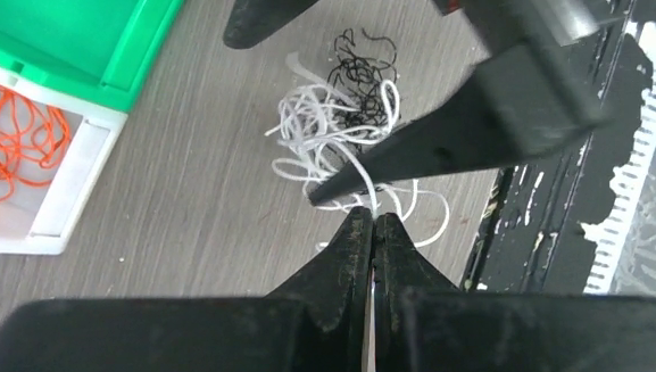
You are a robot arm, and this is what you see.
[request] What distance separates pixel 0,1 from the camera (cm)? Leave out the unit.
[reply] 39.6
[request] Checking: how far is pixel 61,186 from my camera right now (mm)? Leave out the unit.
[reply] 378
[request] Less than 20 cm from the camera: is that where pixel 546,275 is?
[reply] no
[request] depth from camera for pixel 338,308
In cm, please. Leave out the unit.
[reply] 7.3
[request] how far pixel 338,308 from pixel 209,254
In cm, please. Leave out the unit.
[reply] 37.6
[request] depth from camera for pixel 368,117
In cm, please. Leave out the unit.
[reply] 41.9
